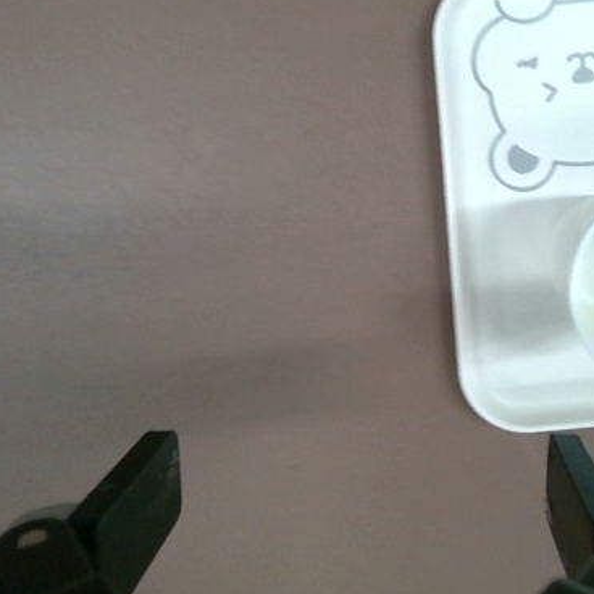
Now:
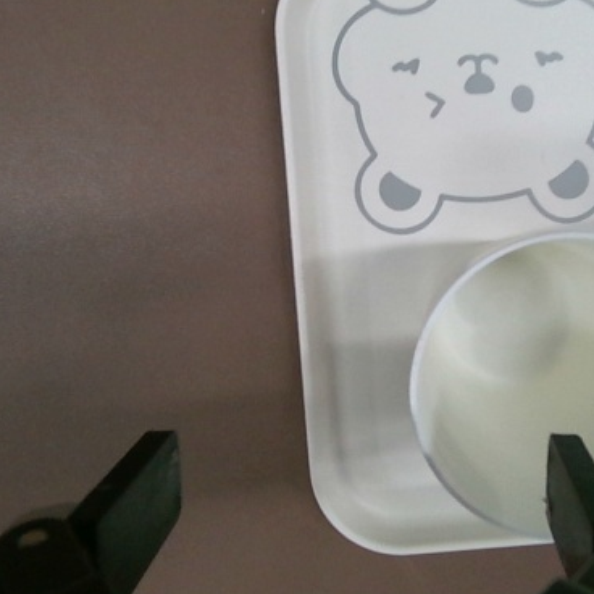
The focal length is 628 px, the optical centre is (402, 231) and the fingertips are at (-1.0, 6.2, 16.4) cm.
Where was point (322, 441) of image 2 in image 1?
[466, 349]
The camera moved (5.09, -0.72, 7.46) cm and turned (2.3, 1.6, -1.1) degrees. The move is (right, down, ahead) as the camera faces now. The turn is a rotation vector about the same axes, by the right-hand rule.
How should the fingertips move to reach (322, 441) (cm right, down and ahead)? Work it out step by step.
Match in image 1: (466, 349)
Lens distortion: small
Without the rotation = (466, 349) rotated by (-2.3, -1.6, 1.1) degrees = (446, 376)
Parallax in x = 446 - 322 = 124 px
Pixels from centre = 446 - 402 = 44 px
Depth = (focal length * move right - pixels from centre * move ahead) / parallax = (628 * 5.09 - 44 * 7.46) / 124 = (3196.52 - 328.24) / 124 = 2868.28 / 124 = 23.1 cm
Right of the camera = (x - centre x) * depth / focal length = (322 - 402) * 23.1 / 628 = -2.9 cm
Down from the camera = (y - centre y) * depth / focal length = (441 - 231) * 23.1 / 628 = 7.7 cm
From the fingertips = (right, down, depth) - fingertips = (-2.9, 7.7, 23.1) - (-1.0, 6.2, 16.4) = (-1.9, 1.5, 6.7) cm
Between the fingers? no
